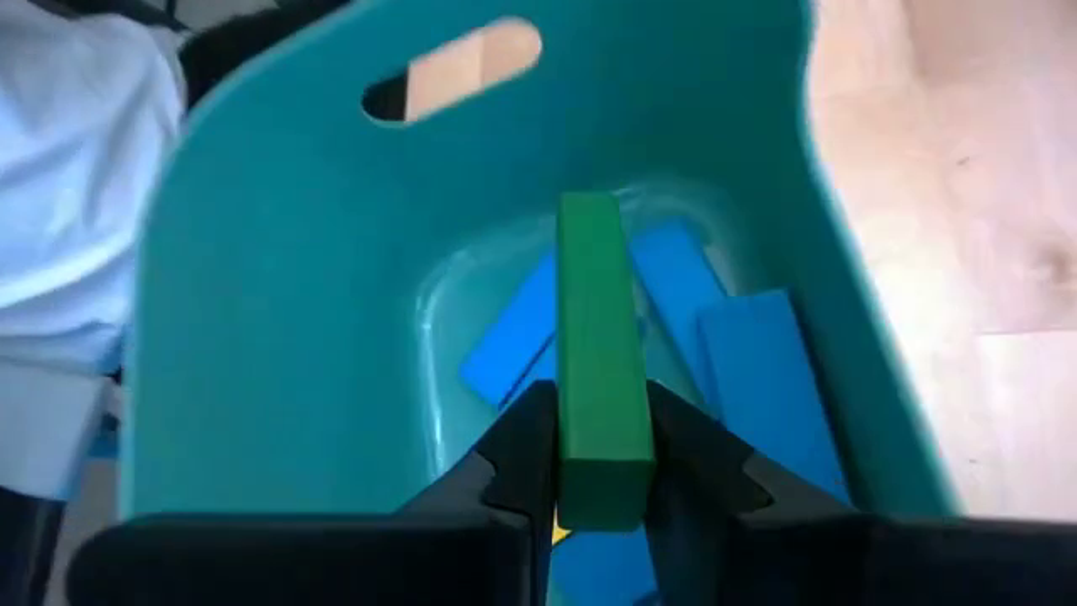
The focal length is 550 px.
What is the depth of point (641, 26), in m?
0.151
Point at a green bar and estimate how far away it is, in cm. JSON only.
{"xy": [608, 446], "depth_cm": 8.2}
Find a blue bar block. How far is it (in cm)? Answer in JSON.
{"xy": [675, 271], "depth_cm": 20.1}
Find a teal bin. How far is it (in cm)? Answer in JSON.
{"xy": [349, 233], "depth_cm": 20.8}
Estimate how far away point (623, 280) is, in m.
0.111
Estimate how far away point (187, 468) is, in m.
0.149
